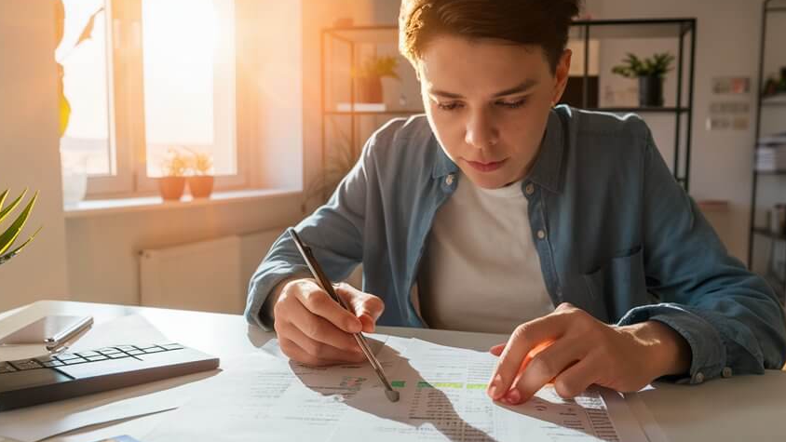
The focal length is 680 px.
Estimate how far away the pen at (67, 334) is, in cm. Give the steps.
Edges: (46, 350), (93, 320)
Real size across the view ≈ 7.3 cm
Apparent size = √((93 − 46)² + (350 − 320)²) = 56 px
Depth = focal length × real size ÷ apparent size = 680 × 7.3 ÷ 56 = 88.6 cm
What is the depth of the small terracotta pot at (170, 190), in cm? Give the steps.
Edges: (158, 188), (186, 188)
Real size across the view ≈ 10.2 cm
Apparent size = 186 − 158 = 28 px
Depth = focal length × real size ÷ apparent size = 680 × 10.2 ÷ 28 = 247.7 cm
